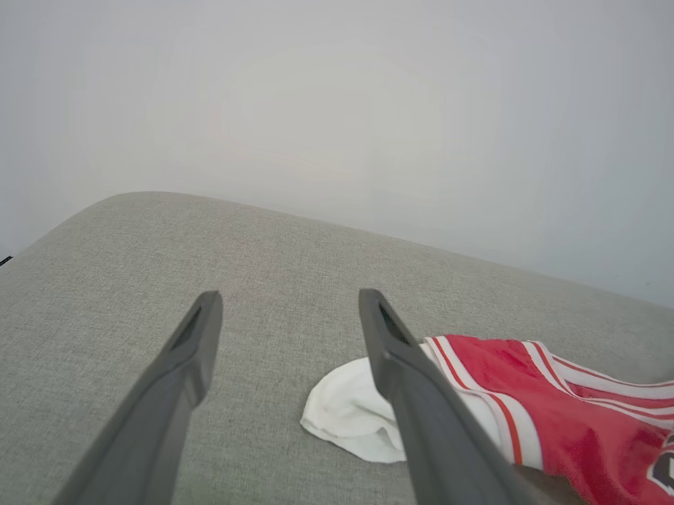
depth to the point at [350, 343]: 10 inches
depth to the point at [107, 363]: 8 inches
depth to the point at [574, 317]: 13 inches
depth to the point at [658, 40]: 17 inches
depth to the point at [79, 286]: 10 inches
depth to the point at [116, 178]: 21 inches
